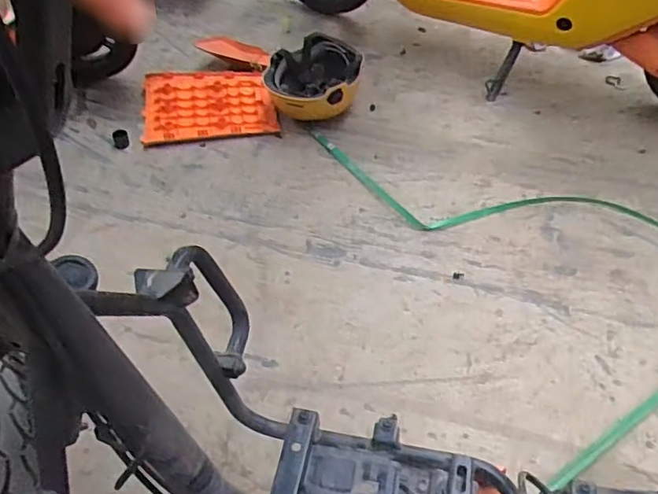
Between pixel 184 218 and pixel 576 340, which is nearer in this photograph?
pixel 576 340

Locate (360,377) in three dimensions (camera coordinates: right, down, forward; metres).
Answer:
(0.055, 0.225, 0.998)

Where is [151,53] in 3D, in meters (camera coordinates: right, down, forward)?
(-0.491, -0.537, 1.607)

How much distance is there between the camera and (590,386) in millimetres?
1006

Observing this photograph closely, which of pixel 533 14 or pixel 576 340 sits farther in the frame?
pixel 533 14

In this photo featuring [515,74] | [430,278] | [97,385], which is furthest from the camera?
[515,74]

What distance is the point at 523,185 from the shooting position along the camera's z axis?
1373mm

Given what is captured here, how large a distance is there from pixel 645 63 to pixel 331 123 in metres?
0.78

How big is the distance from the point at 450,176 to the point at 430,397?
1.963ft

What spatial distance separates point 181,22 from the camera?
1.76m

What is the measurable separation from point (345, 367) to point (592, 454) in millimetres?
414

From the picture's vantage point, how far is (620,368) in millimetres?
1040

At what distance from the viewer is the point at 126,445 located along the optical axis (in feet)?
1.48

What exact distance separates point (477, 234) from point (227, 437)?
2.217 feet

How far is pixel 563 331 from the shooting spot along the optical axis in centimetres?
108.4

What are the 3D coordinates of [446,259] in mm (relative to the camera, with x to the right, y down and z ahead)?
(242, 27, 1193)

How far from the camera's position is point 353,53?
141.7 cm

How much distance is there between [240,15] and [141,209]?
0.90 m

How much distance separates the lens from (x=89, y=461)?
2.859 feet

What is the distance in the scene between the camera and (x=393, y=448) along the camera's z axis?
0.64m

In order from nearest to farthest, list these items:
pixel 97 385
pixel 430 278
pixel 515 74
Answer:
pixel 97 385 → pixel 430 278 → pixel 515 74

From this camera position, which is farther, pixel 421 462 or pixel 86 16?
pixel 86 16

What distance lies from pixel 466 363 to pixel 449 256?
25.5 centimetres
